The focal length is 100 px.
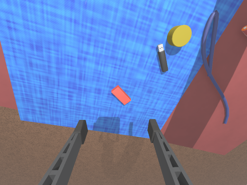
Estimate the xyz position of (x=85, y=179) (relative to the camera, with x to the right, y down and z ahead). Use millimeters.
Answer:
(-800, 1842, 2222)

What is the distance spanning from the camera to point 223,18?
0.180m

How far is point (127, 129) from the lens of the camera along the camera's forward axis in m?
0.303

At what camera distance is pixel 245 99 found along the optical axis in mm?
272

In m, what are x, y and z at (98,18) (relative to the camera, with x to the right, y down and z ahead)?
(-0.041, -0.120, 0.170)

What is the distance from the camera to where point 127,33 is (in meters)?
0.183

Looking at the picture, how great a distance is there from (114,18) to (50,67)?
15.1 cm

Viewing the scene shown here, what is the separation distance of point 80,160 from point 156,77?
87.39 inches

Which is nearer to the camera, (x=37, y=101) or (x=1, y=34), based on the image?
(x=1, y=34)

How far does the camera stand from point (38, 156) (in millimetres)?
1744

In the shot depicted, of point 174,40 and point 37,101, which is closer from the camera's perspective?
point 174,40

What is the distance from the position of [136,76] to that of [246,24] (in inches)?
8.47

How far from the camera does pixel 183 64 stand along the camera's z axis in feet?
0.711

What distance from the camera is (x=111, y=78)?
0.222 metres

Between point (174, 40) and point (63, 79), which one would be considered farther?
point (63, 79)

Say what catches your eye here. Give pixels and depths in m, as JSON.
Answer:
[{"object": "plug", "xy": [162, 58], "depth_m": 0.197}, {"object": "cylinder", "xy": [179, 36], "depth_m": 0.171}, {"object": "block", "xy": [121, 95], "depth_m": 0.229}]

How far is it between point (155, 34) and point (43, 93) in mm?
260

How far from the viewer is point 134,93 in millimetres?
244
